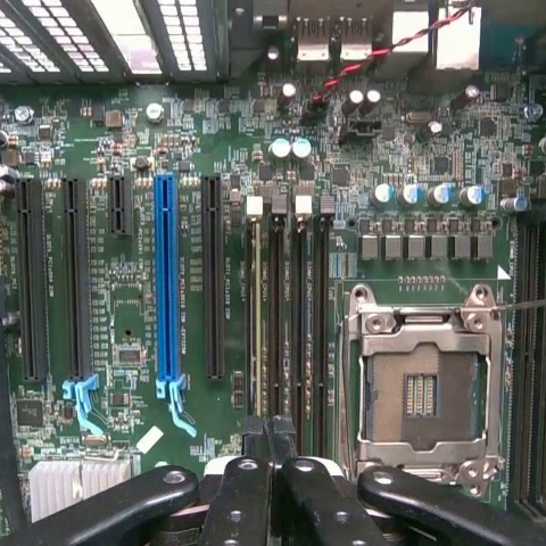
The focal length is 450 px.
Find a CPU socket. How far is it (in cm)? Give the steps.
Pixel: (425, 386)
Edges: (360, 390), (501, 390)
Size in pixels = 501 - 360 = 141 px
Actual size ~ 6.7 cm
Distance from the camera = focal length * actual size / size in pixels = 450 * 6.7 / 141 = 21.4 cm
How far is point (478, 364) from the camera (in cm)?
20.6
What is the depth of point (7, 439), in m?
0.202
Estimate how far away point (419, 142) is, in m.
0.202
